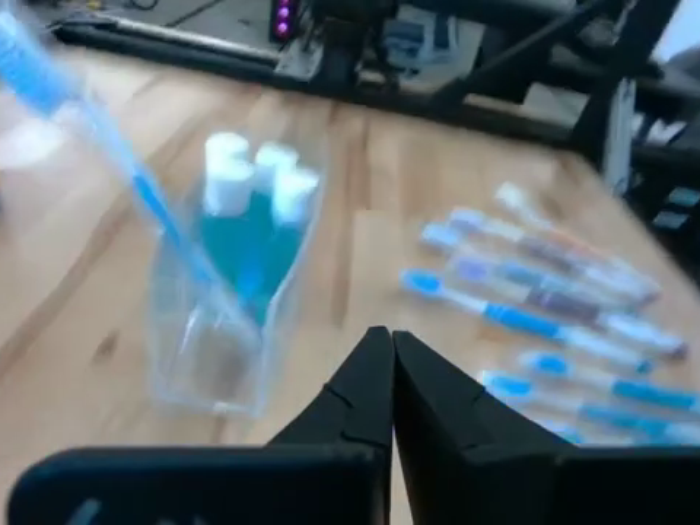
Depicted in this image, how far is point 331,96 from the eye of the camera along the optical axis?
68.5 cm

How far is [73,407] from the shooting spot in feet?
0.870

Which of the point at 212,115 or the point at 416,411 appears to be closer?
the point at 416,411

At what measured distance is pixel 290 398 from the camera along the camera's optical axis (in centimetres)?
29.4

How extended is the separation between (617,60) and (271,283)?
1.826 feet

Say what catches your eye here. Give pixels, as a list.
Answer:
- blue toothbrush (95, 139)

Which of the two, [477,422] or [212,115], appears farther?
[212,115]

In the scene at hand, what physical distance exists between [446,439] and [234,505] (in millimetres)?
35

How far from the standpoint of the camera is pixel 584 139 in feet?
2.203

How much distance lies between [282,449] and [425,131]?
69.2cm

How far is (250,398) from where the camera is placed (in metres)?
0.288

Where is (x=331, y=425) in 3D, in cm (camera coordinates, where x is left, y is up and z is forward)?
(0.2, -2.2, 6.3)

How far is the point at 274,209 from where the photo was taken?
0.291 m

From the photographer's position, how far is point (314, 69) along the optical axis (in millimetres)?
657

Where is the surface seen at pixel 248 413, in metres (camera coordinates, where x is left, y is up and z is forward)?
(0.061, -0.090, 0.280)

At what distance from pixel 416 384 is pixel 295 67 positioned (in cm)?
65.7

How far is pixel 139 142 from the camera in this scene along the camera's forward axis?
19.58 inches

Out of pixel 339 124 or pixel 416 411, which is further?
pixel 339 124
